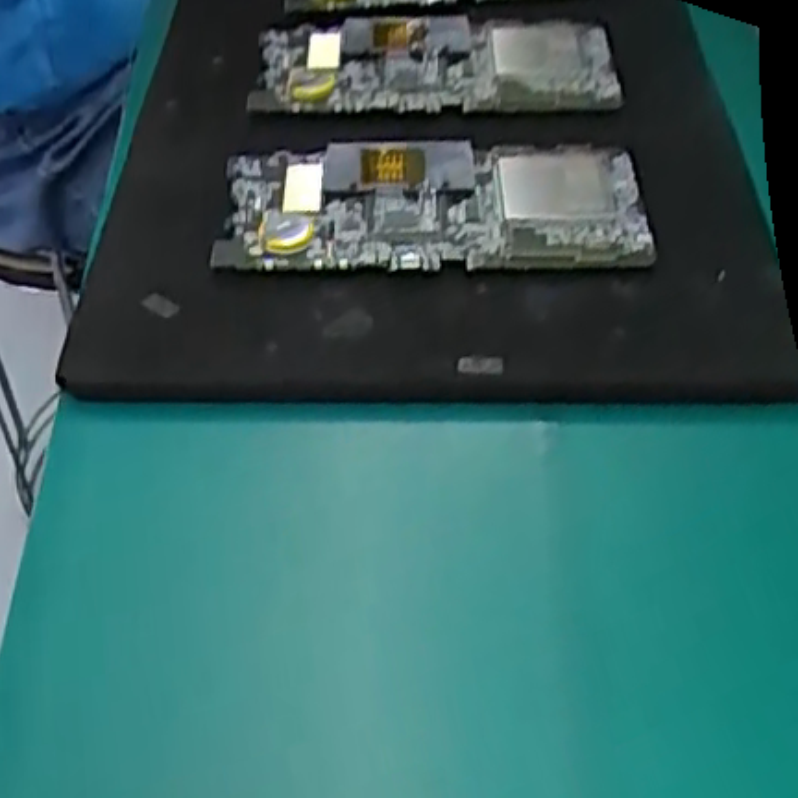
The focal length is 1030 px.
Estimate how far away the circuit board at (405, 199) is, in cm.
37.0
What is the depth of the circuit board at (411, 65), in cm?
42.9
